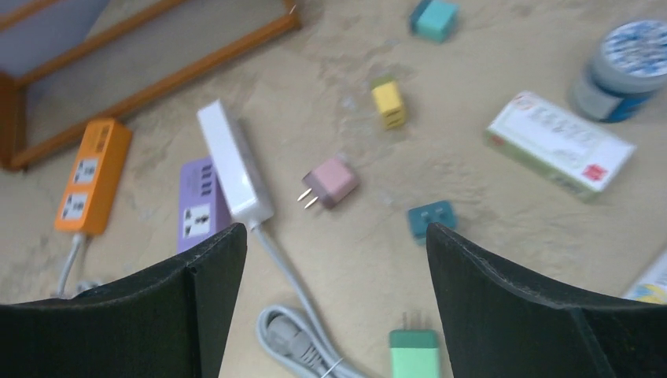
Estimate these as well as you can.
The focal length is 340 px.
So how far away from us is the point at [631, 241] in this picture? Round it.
It's roughly 30 cm from the lens.

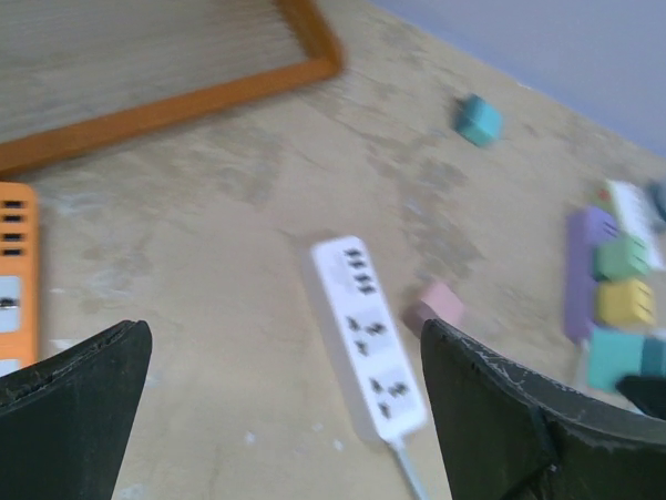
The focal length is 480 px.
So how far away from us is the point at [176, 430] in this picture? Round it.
It's roughly 32 cm from the lens.

